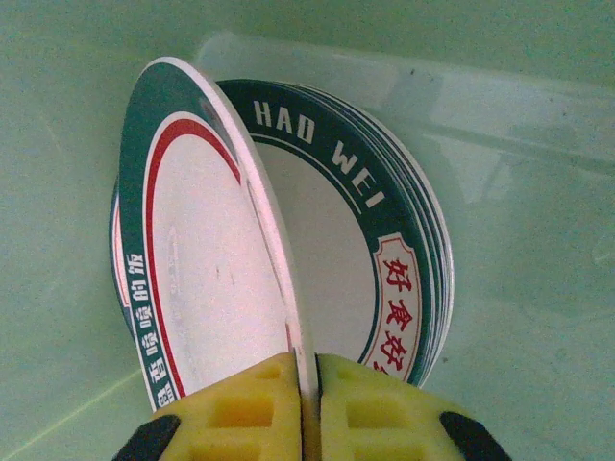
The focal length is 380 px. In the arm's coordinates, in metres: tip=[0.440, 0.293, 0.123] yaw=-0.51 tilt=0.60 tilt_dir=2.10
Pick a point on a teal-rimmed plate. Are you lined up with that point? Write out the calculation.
Teal-rimmed plate: pixel (211, 250)
Going straight down, the gripper lands at: (417, 274)
Error right in the image ≈ -0.065 m
Error up in the image ≈ 0.018 m
Image right, in the arm's axes = (cos(yaw), sin(yaw)) = (cos(-0.51), sin(-0.51)) = (0.873, -0.488)
Image up, in the arm's axes = (-sin(yaw), cos(yaw)) = (0.488, 0.873)
Move = error right × image right + error up × image up = -0.065 × (0.873, -0.488) + 0.018 × (0.488, 0.873) = (-0.048, 0.047) m
Goal = tip + move = (0.440, 0.293) + (-0.048, 0.047) = (0.392, 0.340) m
Length of the move = √((-0.048)² + 0.047²) = 0.067 m
Lined up (within 0.02 m)? 0.067 ≥ 0.02, so no
